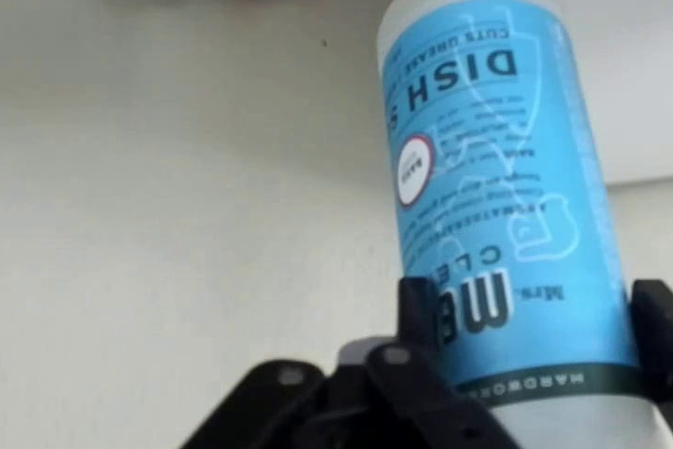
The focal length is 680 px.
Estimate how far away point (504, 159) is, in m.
0.164
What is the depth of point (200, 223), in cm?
45.5
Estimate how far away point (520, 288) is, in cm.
15.0
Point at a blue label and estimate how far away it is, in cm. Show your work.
Pixel: (499, 187)
Endpoints: (398, 225), (603, 186)
Span in pixels = √((603 − 398)² + (225 − 186)²) = 209 px
Actual span ≈ 5.2 cm
Depth = focal length × actual span / span in pixels = 680 × 5.2 / 209 = 16.9 cm
